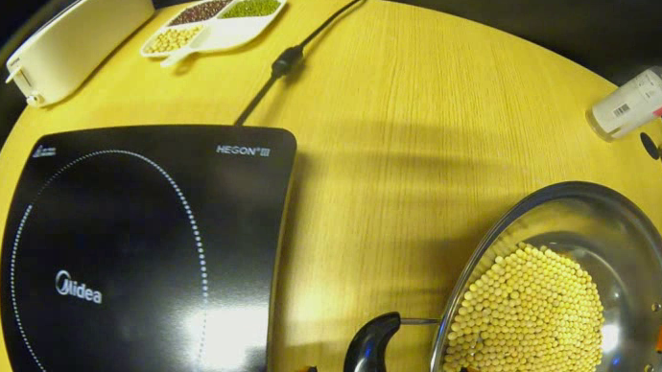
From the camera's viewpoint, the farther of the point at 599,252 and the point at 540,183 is the point at 540,183.
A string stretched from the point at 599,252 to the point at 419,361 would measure 182 mm.
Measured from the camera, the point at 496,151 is 240 mm away.
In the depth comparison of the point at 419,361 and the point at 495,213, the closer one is the point at 419,361.
